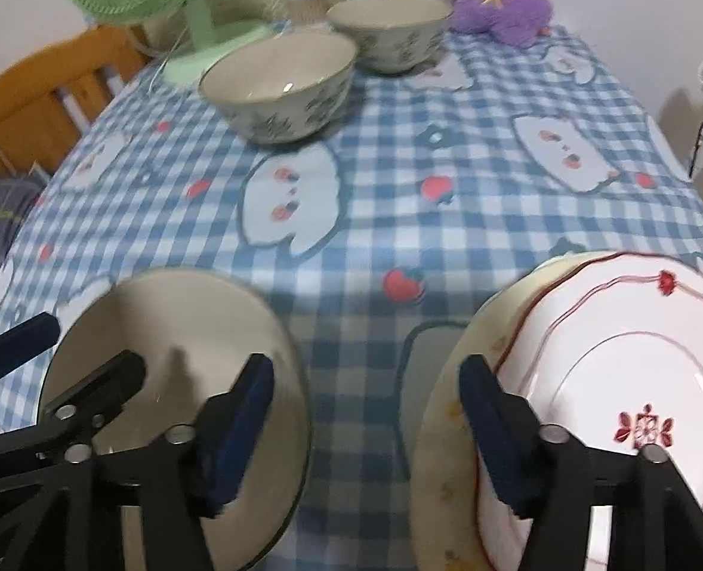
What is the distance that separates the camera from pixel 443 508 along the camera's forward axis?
0.110 meters

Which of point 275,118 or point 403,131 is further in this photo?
point 403,131

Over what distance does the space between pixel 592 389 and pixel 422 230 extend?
0.137 m

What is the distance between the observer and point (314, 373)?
187mm

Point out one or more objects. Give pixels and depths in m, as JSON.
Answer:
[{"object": "cream plate", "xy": [443, 425], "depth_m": 0.126}]

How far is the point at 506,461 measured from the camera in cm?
7.5

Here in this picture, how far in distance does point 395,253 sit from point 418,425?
101mm

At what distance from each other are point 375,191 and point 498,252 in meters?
0.093

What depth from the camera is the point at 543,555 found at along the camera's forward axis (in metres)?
0.044

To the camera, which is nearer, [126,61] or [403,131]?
[403,131]

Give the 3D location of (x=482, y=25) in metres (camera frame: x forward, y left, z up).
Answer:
(0.355, -0.162, 0.325)

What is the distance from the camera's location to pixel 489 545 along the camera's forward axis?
3.79 inches

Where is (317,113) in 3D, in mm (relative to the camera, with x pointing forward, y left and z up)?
(239, 25, 121)

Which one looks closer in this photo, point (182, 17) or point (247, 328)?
point (247, 328)

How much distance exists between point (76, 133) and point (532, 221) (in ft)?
3.077

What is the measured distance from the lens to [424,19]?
1.011ft

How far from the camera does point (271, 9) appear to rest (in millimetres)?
447

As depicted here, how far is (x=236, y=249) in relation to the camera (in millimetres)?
234
